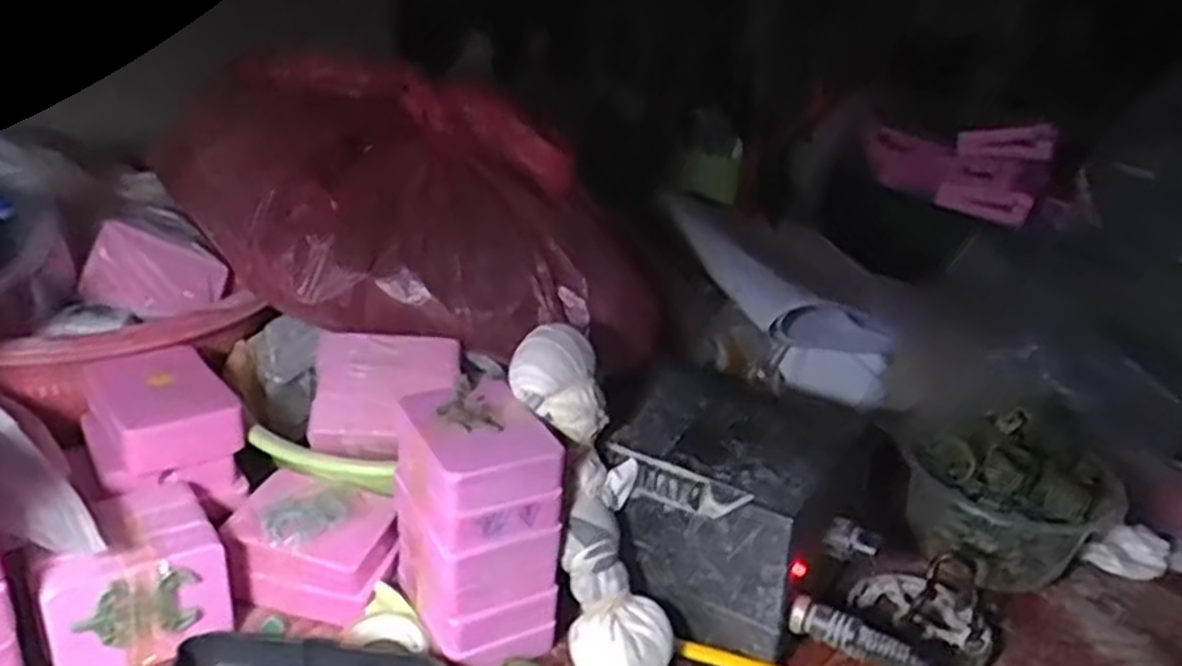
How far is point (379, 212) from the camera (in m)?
0.43
